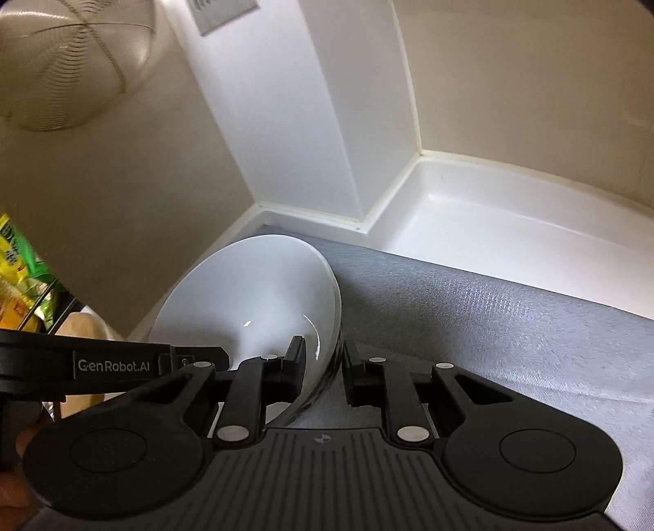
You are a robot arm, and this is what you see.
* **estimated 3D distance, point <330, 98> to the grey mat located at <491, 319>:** 21.8 cm
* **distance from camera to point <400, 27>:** 23.3 cm
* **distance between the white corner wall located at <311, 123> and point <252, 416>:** 23.3 cm
